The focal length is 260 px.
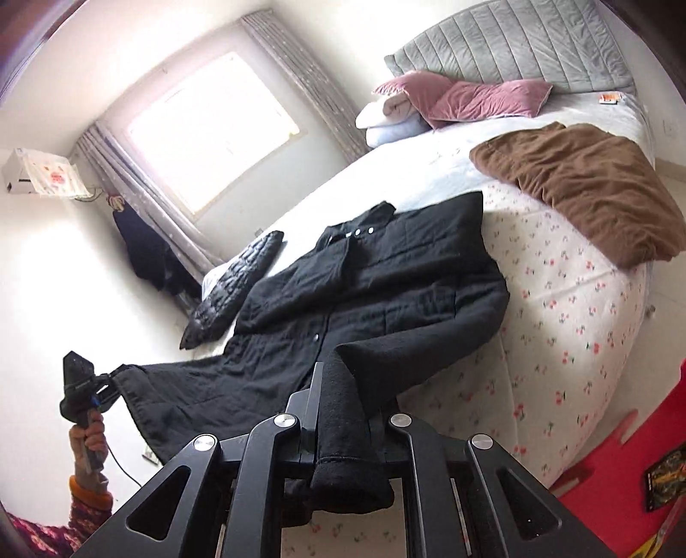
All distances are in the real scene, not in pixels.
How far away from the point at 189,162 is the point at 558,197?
3.016 metres

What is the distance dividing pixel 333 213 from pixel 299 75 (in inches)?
93.47

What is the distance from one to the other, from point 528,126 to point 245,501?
1228 millimetres

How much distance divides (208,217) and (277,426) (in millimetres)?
2827

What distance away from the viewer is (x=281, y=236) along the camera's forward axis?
1164 millimetres

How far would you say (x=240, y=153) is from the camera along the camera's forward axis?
237.2cm

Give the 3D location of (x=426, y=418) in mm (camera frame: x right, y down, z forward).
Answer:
(96, 136, 274)

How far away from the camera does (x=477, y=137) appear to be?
2.787ft

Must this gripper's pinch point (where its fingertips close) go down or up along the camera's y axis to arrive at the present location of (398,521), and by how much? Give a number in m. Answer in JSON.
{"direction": "down", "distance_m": 0.189}

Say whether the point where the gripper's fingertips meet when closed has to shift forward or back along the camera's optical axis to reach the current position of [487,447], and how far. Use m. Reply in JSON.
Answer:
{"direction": "back", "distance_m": 0.069}

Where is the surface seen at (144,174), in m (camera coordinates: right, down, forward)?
(-1.947, -1.233, 1.809)

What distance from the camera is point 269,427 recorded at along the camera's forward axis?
0.073 m

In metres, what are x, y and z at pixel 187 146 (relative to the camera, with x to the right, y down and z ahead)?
(-1.670, -1.650, 2.087)

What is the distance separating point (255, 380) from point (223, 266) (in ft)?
4.247

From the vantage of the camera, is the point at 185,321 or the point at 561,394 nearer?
the point at 561,394

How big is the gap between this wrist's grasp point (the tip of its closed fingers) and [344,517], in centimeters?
23.1

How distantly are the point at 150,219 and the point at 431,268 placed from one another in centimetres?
253.5

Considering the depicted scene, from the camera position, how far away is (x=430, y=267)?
15.77 inches

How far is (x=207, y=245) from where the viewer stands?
7.524 ft

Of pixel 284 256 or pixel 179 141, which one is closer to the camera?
pixel 284 256

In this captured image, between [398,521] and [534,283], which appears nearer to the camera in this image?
[398,521]

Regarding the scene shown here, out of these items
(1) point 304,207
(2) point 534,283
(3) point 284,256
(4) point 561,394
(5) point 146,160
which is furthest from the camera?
(5) point 146,160

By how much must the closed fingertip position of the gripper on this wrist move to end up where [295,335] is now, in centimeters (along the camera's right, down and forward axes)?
(-9.9, 3.4, 39.7)

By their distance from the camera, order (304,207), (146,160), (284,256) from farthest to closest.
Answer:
(146,160)
(304,207)
(284,256)

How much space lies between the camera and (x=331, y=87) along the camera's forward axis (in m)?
2.263

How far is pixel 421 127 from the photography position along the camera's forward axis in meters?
1.376

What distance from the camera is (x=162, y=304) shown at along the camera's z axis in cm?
210.2
